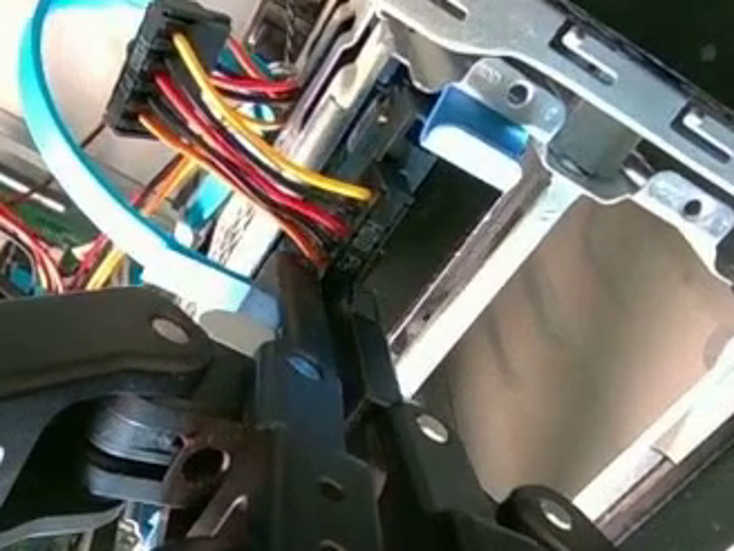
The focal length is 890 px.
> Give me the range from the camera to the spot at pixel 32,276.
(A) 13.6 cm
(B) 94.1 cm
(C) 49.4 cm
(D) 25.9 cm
D
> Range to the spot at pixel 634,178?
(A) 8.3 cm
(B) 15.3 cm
B
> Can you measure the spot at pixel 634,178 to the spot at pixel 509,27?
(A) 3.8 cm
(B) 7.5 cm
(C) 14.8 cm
A
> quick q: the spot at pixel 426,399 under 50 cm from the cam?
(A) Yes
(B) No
A
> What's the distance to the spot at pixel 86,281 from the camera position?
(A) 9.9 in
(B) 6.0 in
A
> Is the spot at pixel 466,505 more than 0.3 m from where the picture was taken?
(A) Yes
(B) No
B
